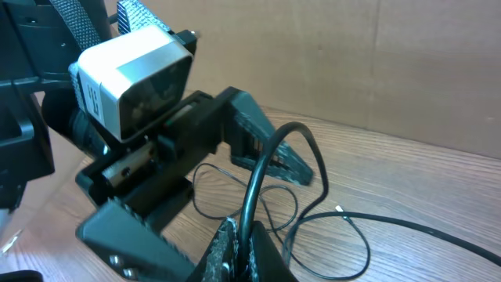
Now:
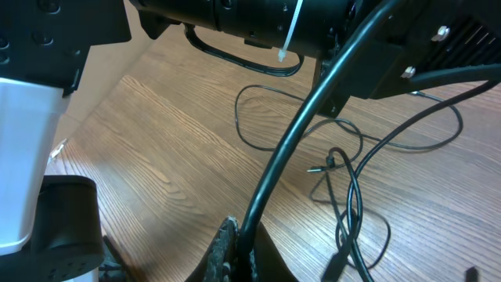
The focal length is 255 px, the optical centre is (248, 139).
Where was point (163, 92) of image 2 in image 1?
hidden
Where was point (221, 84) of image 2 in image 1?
hidden
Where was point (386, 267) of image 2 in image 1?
out of view
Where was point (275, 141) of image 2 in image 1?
[226, 207]
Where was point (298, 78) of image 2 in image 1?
hidden
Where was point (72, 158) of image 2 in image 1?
[26, 250]
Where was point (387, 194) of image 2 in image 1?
[323, 244]
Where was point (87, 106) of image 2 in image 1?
[45, 193]
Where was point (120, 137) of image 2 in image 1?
[79, 221]
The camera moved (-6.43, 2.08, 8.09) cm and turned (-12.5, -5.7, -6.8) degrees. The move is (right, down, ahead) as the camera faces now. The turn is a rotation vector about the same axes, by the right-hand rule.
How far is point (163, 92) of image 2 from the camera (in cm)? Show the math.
Match in image 1: hidden, so can't triangulate
Estimated depth ≈ 77.7 cm
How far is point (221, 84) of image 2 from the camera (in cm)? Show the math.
Match in image 1: hidden, so can't triangulate
Estimated depth ≈ 70.6 cm
